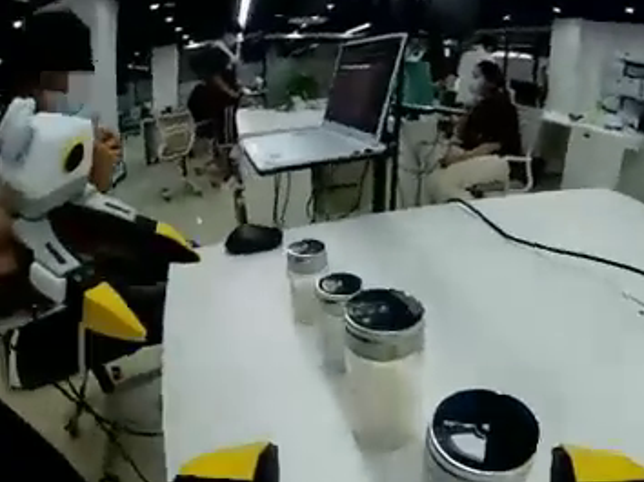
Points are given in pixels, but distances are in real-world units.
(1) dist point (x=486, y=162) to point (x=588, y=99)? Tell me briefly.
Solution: Approximately 4.41 m.
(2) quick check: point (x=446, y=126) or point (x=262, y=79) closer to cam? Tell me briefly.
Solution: Point (x=446, y=126).
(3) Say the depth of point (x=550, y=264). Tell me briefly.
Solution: Somewhere near 0.53 m.
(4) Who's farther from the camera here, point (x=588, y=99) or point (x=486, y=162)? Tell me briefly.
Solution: I think point (x=588, y=99).
